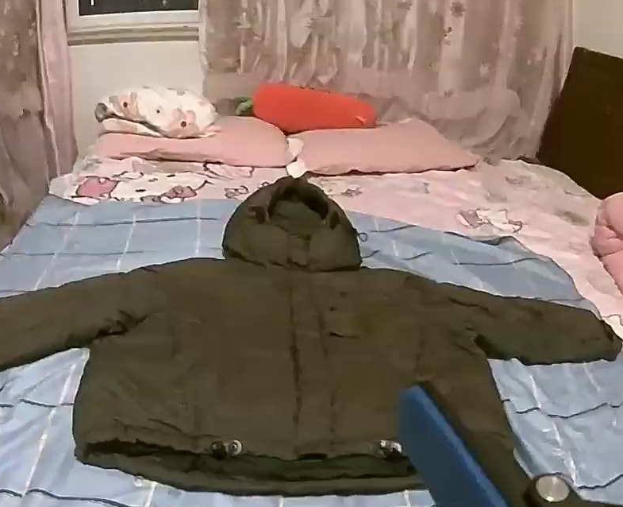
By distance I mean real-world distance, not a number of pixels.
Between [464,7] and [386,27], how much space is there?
0.372m

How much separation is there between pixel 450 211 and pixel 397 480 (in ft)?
3.225

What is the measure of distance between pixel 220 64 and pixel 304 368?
144.5 centimetres

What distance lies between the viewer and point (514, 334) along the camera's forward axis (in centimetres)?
82.5

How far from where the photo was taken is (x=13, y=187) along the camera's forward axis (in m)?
1.782

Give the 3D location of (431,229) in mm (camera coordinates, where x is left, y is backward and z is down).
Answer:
(-317, -1260, -62)

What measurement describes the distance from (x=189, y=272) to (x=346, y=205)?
60.0 centimetres

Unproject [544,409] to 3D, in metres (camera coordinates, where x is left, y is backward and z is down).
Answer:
(-0.394, -0.708, 0.246)

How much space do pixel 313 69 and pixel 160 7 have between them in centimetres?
67.6

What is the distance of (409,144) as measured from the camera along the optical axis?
1.808 metres

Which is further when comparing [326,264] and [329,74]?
[329,74]

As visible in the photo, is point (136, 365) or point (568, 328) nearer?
point (136, 365)

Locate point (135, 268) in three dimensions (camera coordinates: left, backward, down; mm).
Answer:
(354, -942, 32)

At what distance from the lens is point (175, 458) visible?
0.536 metres

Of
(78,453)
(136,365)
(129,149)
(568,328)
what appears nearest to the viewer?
(78,453)

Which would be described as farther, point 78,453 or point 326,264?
point 326,264

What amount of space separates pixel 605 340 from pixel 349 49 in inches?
57.37

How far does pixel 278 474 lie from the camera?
544mm

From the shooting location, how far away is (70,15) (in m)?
1.699

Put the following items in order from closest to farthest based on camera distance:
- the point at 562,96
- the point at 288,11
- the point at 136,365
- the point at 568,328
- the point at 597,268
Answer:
the point at 136,365 → the point at 568,328 → the point at 597,268 → the point at 288,11 → the point at 562,96

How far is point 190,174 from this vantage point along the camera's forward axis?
4.802 feet

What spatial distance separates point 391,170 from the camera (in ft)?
5.476

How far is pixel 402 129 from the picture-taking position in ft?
6.228
